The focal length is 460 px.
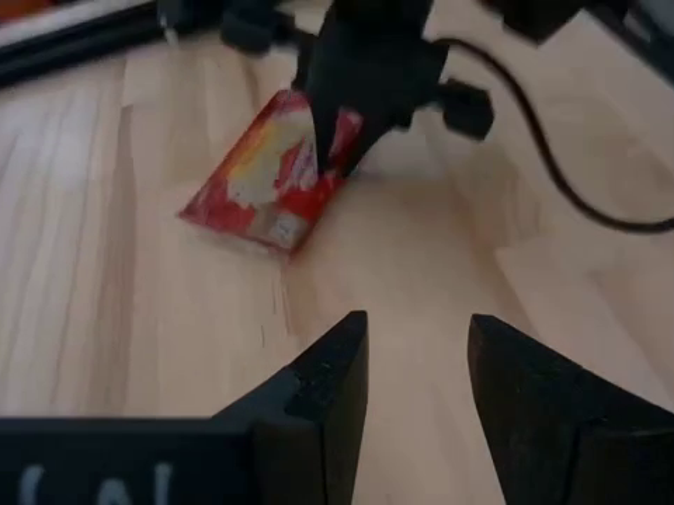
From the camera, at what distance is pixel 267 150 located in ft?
1.150

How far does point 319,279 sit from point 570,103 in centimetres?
26.0

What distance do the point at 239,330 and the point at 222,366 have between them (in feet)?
0.085

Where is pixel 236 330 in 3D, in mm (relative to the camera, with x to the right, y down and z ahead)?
(-65, 52, 308)

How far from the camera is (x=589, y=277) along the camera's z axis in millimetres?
271

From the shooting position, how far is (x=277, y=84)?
473 millimetres

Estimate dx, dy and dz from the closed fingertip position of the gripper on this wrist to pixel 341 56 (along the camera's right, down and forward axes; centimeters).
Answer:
(-1.8, -12.6, 14.0)

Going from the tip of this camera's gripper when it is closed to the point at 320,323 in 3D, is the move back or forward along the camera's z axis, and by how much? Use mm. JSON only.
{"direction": "forward", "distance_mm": 188}

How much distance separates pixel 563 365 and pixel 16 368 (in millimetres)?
368

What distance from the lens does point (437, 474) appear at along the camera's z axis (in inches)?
8.91

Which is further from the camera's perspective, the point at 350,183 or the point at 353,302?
the point at 350,183

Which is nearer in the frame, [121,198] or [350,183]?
[350,183]

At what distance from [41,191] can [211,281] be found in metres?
0.228

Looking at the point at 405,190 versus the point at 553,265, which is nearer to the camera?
the point at 553,265

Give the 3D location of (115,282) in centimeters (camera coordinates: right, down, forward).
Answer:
(-16.5, 2.3, 35.8)

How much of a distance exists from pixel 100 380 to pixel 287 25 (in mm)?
263

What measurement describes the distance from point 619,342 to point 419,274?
12.7 centimetres

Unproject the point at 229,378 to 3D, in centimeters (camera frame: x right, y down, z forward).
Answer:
(-6.6, 7.8, 28.7)

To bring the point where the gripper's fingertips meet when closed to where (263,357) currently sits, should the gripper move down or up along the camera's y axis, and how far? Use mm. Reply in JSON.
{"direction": "down", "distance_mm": 46}

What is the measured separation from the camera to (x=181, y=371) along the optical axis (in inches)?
11.74

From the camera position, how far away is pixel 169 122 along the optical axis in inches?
18.65

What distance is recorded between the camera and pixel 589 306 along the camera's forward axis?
25.9 cm

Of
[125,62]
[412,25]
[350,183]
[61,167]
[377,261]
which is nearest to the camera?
[412,25]

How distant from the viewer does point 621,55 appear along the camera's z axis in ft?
1.278

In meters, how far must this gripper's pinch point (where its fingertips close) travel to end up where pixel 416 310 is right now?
0.181

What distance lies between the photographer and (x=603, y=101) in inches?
14.16

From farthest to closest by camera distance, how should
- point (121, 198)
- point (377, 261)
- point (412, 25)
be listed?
point (121, 198) > point (377, 261) > point (412, 25)
